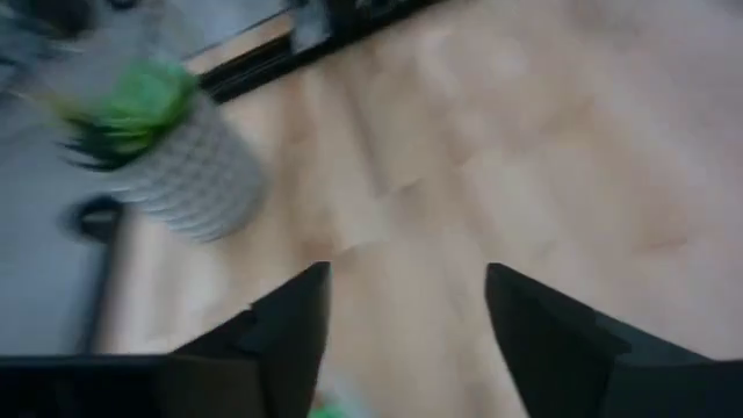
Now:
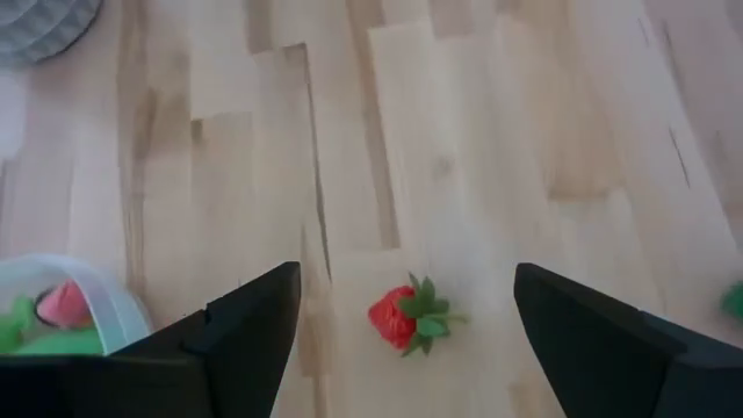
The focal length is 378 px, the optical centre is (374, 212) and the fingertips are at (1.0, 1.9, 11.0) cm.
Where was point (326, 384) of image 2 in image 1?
out of view
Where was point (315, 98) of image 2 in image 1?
[432, 219]
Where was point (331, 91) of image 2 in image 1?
[443, 212]
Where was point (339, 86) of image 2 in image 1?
[449, 208]
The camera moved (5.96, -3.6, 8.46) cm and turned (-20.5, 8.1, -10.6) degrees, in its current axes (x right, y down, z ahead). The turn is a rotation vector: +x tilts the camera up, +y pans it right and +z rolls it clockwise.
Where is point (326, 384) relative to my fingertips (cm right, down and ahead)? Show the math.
Match in image 1: out of view, so can't triangulate
Depth by eye ≈ 22.1 cm
Right of the camera = (x − centre x) × depth / focal length = (326 − 374) × 22.1 / 378 = -2.8 cm
Down from the camera = (y − centre y) × depth / focal length = (384 − 212) × 22.1 / 378 = 10.1 cm
From the fingertips = (right, down, depth) − fingertips = (-2.8, 10.1, 22.1) − (1.0, 1.9, 11.0) = (-3.8, 8.2, 11.1) cm
Between the fingers? no
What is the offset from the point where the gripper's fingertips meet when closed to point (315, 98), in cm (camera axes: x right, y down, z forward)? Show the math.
Match in image 1: (432, 219)
Lens distortion: small
Corrected for the turn = (432, 219) rotated by (20.5, -8.1, 10.6) degrees = (390, 86)
Parallax in x = 390 − 315 = 75 px
Pixels from centre = 390 − 374 = 16 px
Depth = (focal length × move right − pixels from centre × move ahead) / parallax = (378 × 5.96 − 16 × 8.46) / 75 = (2252.88 − 135.36) / 75 = 2117.52 / 75 = 28.2 cm
Right of the camera = (x − centre x) × depth / focal length = (315 − 374) × 28.2 / 378 = -4.4 cm
Down from the camera = (y − centre y) × depth / focal length = (98 − 212) × 28.2 / 378 = -8.5 cm
From the fingertips = (right, down, depth) − fingertips = (-4.4, -8.5, 28.2) − (1.0, 1.9, 11.0) = (-5.4, -10.4, 17.2) cm
Between the fingers? no
